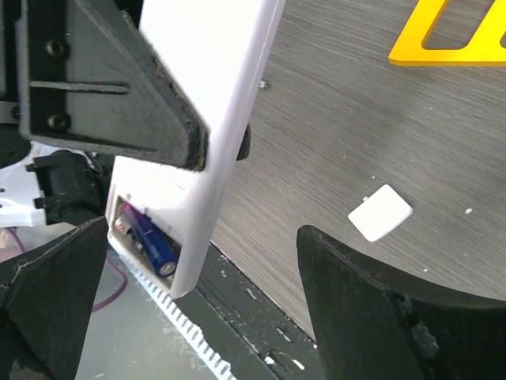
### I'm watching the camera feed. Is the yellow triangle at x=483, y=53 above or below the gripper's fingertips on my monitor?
above

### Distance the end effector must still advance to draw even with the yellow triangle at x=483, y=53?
7.1 in

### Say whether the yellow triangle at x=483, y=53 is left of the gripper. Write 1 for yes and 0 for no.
0

